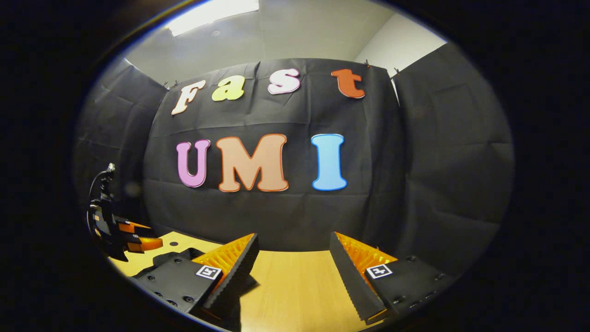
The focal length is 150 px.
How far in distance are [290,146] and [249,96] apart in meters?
0.431

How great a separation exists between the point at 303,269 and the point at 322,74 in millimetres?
1137

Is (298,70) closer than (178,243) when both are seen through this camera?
No

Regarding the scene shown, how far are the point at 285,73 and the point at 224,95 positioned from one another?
0.405 metres

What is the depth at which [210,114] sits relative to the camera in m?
0.724

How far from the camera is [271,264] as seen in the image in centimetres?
53.2

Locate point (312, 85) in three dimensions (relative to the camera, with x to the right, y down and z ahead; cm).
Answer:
(11.2, -59.6, 69.2)

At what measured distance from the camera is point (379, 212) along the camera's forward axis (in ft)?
2.264

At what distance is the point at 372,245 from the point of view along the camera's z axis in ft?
2.255

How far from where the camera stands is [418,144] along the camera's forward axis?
60.7 centimetres

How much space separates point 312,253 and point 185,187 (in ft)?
2.622

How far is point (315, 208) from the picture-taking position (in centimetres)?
69.6

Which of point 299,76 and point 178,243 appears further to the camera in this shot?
point 299,76

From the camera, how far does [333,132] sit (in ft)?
2.283

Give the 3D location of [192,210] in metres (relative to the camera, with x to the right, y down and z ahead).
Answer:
(-0.577, 0.200, 0.724)

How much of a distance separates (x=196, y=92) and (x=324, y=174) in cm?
105.3

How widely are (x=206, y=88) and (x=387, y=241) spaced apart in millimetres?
1583

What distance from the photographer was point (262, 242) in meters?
0.703

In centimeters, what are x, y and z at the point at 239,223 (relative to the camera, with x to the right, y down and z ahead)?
(-26.5, 24.7, 71.2)

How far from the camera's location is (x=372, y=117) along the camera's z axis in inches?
26.47

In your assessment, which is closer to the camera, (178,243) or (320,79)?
(178,243)
